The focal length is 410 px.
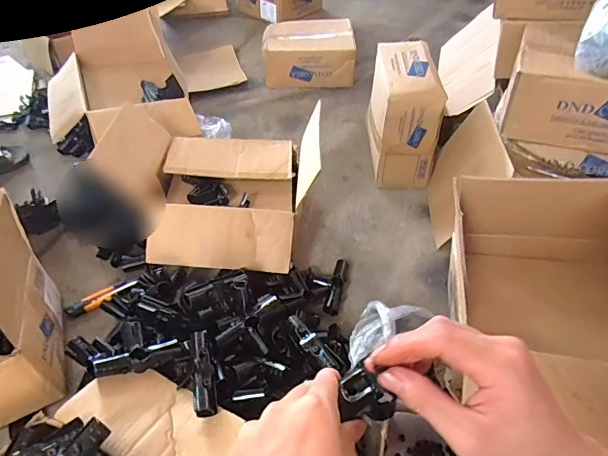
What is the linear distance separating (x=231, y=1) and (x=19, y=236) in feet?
5.543

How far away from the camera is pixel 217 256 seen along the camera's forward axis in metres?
0.892

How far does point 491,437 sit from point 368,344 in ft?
1.547

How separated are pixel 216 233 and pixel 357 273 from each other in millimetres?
338

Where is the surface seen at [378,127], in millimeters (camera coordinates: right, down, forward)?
(195, -263, 1085)

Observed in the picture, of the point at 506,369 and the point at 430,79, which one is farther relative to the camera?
the point at 430,79

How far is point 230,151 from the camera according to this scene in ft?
3.573

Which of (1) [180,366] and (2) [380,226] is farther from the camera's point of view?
(2) [380,226]

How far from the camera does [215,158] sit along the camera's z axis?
1.067 meters

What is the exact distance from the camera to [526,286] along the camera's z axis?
76.3 centimetres

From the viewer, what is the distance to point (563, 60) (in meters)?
0.820

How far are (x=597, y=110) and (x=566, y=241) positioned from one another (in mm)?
252

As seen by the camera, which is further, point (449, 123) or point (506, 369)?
point (449, 123)

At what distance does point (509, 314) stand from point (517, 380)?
56.0 cm

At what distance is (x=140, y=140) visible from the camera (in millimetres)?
983

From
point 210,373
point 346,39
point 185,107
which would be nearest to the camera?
point 210,373

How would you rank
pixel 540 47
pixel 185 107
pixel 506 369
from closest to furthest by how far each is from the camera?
pixel 506 369, pixel 540 47, pixel 185 107

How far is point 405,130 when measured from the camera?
1.022m

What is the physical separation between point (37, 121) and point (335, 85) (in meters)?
1.031

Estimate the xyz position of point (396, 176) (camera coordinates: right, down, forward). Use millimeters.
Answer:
(249, -138, 1118)

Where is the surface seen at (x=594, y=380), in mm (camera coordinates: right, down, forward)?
(415, 217, 591)

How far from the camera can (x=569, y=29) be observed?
911 mm

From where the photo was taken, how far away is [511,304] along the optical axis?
75.0cm
